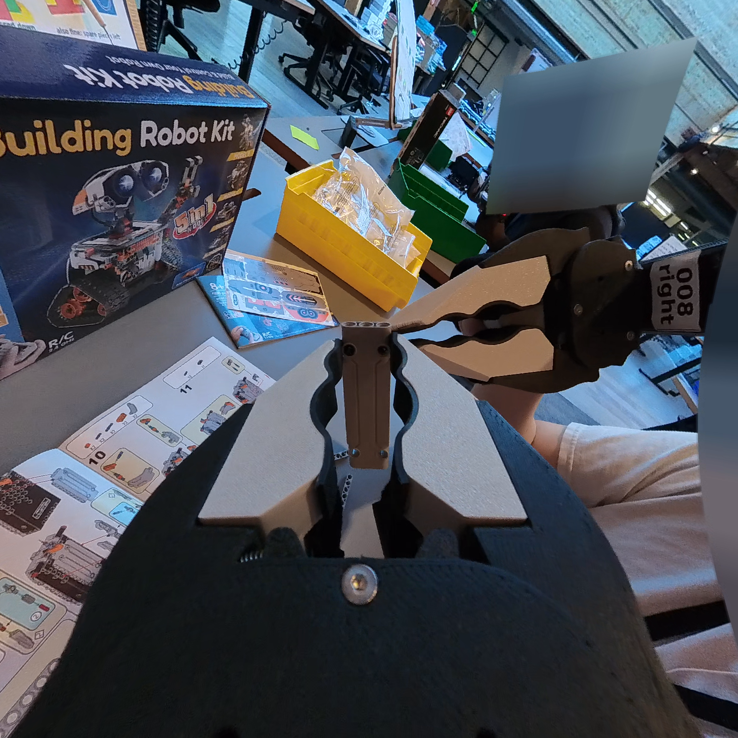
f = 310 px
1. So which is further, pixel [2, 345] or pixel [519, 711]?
pixel [2, 345]
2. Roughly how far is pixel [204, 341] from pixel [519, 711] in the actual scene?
418 mm
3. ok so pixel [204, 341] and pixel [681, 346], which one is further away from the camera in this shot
pixel [681, 346]
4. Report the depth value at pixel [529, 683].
41 mm
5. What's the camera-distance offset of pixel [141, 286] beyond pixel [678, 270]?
177 mm
